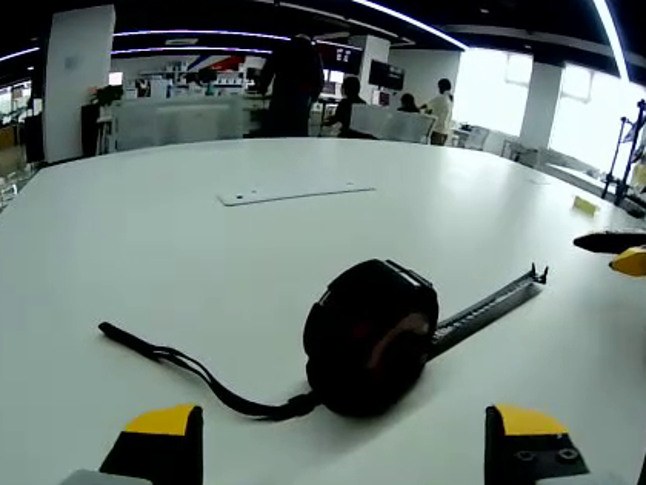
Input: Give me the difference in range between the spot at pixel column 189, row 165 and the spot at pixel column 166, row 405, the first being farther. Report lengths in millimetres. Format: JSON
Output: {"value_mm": 527}
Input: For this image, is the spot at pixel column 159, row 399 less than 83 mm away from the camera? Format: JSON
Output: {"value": false}
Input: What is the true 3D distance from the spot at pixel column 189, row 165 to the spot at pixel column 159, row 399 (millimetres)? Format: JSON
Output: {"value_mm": 627}
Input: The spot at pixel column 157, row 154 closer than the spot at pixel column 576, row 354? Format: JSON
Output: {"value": false}
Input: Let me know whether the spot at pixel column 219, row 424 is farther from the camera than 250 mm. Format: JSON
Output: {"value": false}
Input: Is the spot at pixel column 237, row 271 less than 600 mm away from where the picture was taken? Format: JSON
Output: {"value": true}
